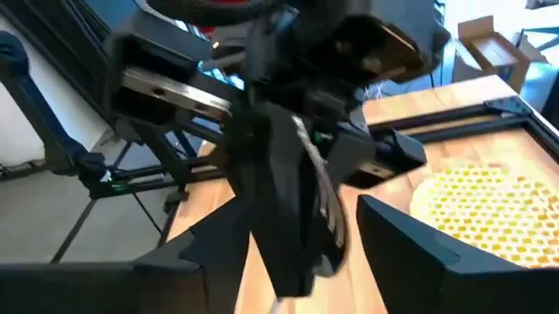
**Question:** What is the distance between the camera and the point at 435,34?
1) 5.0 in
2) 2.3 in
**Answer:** 1

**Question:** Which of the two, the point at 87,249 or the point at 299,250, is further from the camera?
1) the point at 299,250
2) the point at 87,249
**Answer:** 2

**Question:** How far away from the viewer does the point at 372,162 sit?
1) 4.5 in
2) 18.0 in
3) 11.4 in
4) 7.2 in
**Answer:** 4

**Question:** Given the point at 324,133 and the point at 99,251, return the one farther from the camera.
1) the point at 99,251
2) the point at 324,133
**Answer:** 1

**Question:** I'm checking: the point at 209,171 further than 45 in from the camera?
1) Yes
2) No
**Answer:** 2

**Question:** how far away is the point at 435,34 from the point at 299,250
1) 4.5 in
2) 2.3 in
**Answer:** 1

